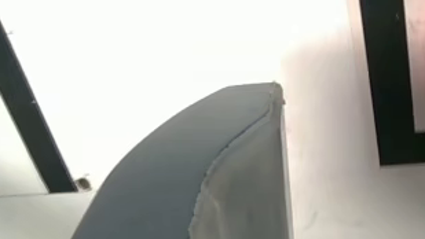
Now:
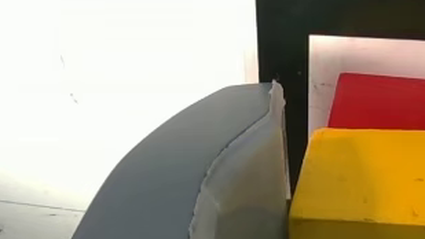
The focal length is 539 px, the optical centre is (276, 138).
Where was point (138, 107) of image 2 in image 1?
[259, 75]
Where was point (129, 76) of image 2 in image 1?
[250, 48]
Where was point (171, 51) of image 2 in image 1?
[284, 19]
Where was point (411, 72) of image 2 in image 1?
out of view
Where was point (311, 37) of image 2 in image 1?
out of view
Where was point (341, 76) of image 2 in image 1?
out of view
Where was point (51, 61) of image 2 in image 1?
[182, 48]
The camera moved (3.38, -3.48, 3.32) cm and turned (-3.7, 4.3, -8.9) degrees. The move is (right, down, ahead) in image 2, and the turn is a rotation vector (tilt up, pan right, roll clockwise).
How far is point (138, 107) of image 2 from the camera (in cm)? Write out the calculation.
In image 1: (259, 75)
Lens distortion: small
With the camera's turn undone = (259, 75) rotated by (3.7, -4.3, 8.9) degrees = (231, 34)
Disparity in x = 231 - 138 = 93 px
Pixels from centre = 231 - 276 = -45 px
Depth = (focal length * move right - pixels from centre * move ahead) / disparity = (539 * 3.38 - (-45) * 3.32) / 93 = (1821.82 - (-149.4)) / 93 = 1971.22 / 93 = 21.2 cm
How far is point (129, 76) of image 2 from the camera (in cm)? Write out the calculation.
In image 1: (250, 48)
Lens distortion: small
With the camera's turn undone = (250, 48) rotated by (3.7, -4.3, 8.9) degrees = (226, 5)
Disparity in x = 226 - 129 = 97 px
Pixels from centre = 226 - 276 = -50 px
Depth = (focal length * move right - pixels from centre * move ahead) / disparity = (539 * 3.38 - (-50) * 3.32) / 97 = (1821.82 - (-166)) / 97 = 1987.82 / 97 = 20.5 cm
